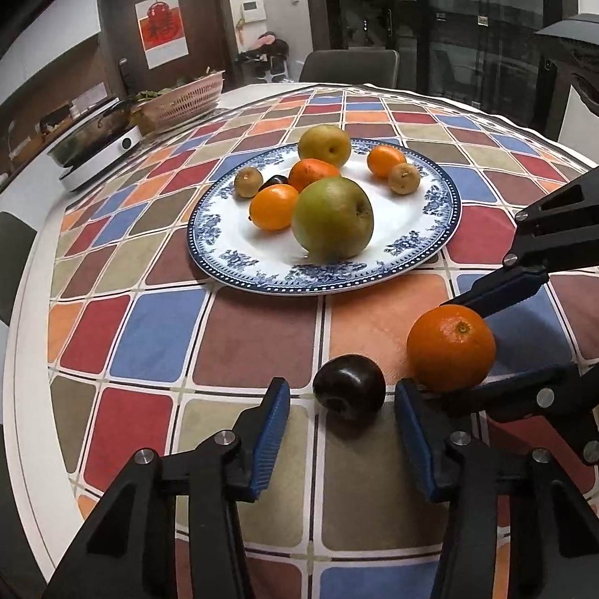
Q: When you look at this photo, can you tell me which of the two, the large green apple seen at (332, 220) or the yellow-green pear-like fruit seen at (325, 145), is positioned farther away from the camera that took it? Reply in plain English.
A: My answer is the yellow-green pear-like fruit.
Q: For my lab report, what is the width of the dark plum seen at (349, 388)? Use millimetres. Roughly is fine. Reply in plain English.
A: roughly 29 mm
